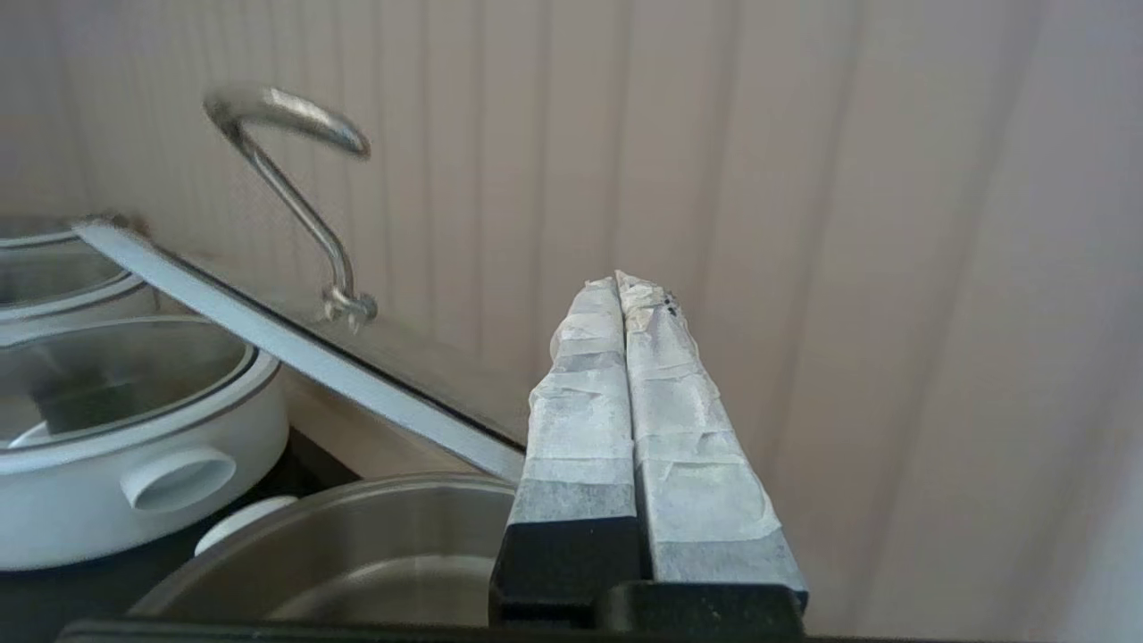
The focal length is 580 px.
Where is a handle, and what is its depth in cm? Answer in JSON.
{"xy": [176, 480], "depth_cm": 49.4}
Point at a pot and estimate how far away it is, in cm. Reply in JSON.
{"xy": [375, 552], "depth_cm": 44.1}
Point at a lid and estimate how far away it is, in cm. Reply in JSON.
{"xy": [93, 378], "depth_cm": 66.0}
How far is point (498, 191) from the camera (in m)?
0.488
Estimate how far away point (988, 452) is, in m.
0.298
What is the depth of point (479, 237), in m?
0.518
